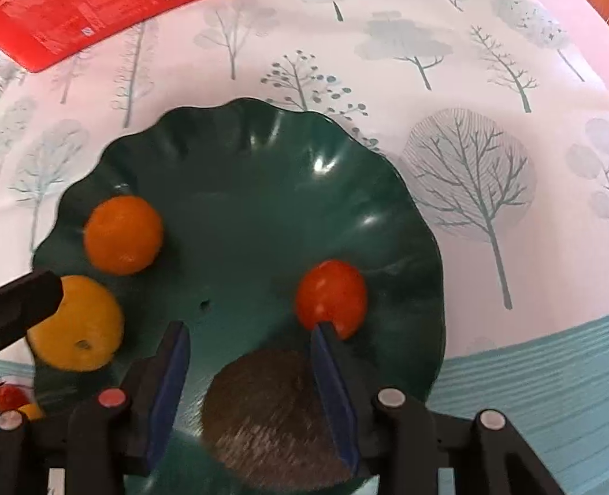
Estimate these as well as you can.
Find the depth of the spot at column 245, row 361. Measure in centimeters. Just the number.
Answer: 13.3
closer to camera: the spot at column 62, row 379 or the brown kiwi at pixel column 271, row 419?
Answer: brown kiwi at pixel column 271, row 419
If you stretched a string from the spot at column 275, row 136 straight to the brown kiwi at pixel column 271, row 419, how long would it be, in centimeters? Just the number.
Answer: 14.7
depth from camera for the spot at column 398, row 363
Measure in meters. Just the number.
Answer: 0.150
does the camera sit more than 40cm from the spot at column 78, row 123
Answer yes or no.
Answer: No.
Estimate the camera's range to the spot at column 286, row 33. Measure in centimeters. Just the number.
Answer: 24.6
